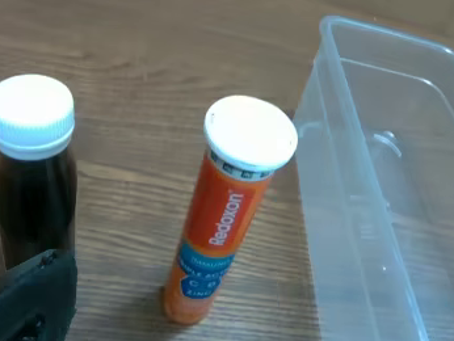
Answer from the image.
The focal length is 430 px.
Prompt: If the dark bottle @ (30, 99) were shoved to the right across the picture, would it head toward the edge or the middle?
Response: the middle

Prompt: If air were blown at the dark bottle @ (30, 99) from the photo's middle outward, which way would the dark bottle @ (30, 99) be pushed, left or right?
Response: left

